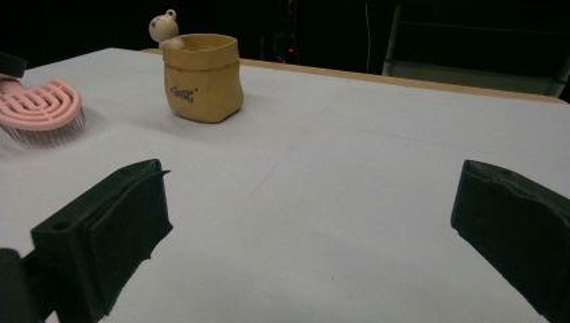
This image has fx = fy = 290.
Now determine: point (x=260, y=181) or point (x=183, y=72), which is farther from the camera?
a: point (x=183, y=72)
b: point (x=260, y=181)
a
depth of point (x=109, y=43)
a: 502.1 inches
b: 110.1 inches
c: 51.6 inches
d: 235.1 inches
c
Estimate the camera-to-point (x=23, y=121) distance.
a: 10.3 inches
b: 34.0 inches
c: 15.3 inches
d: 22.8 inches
a
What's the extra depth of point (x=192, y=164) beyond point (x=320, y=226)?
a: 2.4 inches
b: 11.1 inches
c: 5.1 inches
a
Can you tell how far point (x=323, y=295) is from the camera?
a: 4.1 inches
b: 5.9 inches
b
